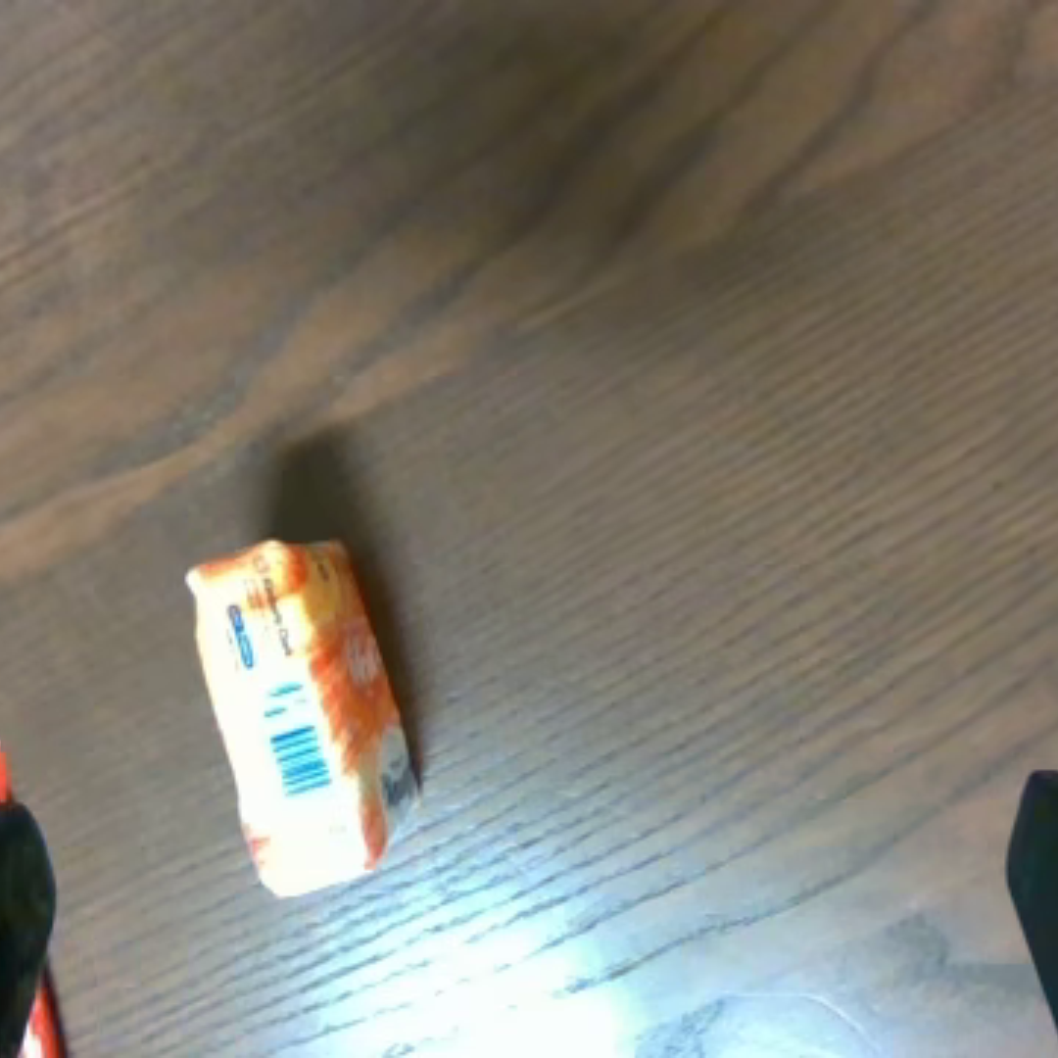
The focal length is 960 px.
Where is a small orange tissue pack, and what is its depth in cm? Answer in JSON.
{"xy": [304, 706], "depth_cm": 20.5}
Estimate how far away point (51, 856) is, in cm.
26.4
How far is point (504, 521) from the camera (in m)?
0.26
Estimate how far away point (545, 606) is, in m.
0.25
